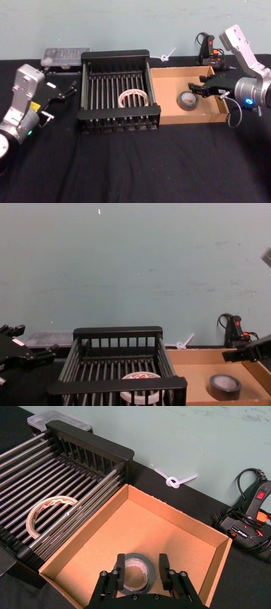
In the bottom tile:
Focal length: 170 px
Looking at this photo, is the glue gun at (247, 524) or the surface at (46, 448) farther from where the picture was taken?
The surface at (46, 448)
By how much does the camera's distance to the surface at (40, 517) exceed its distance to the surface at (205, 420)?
Approximately 0.041m
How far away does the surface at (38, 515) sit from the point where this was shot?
Approximately 0.302m
